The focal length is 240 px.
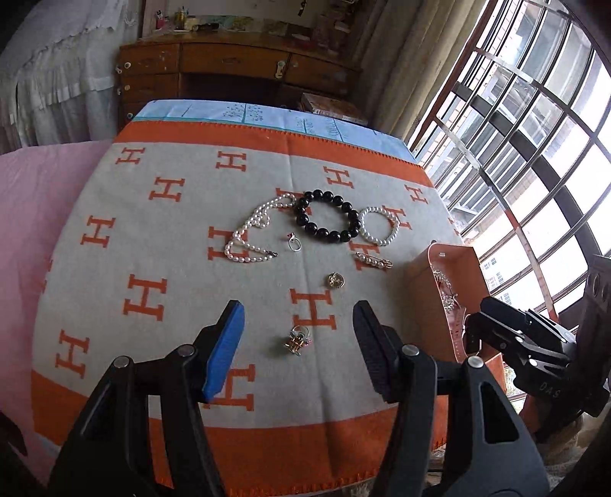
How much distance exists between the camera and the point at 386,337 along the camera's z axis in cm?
8.2

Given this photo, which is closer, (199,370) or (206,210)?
(199,370)

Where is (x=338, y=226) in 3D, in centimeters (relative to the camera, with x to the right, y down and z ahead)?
(5.2, -1.7, 30.5)

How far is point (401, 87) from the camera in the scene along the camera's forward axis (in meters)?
0.619

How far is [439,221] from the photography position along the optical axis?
1.291 feet

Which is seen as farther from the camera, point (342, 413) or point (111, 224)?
point (111, 224)

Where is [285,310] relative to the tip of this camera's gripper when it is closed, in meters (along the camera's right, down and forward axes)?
(-0.013, 0.034, 0.092)

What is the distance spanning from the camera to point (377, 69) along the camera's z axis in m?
0.797

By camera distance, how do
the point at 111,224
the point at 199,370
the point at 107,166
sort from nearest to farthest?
the point at 199,370
the point at 111,224
the point at 107,166

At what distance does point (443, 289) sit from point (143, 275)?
15.13 inches

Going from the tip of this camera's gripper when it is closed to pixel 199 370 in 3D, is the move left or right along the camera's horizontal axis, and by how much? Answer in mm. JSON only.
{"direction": "left", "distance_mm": 34}

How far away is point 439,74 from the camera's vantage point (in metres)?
0.486

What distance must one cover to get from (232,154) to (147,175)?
0.434ft

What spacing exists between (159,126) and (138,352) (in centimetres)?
36.9

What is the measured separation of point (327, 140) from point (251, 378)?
0.417 metres

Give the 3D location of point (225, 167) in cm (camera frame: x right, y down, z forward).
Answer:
(-10.6, -10.3, 31.1)

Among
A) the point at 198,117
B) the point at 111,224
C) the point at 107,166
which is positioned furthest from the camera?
the point at 198,117

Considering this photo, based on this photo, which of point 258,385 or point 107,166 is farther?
point 107,166

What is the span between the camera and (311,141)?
0.410m

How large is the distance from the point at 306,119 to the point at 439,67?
1.613 feet

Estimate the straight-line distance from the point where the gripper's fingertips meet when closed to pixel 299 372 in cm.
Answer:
10.6

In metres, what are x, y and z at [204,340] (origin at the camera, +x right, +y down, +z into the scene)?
(-0.037, 0.039, 0.080)

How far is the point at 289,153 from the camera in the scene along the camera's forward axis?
36.9 centimetres

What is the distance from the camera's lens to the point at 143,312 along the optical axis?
177 mm

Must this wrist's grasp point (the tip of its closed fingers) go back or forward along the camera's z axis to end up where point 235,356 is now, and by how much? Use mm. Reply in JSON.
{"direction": "forward", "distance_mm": 54}

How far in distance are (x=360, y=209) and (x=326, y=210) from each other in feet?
0.193

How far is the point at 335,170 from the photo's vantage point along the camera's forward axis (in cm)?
37.7
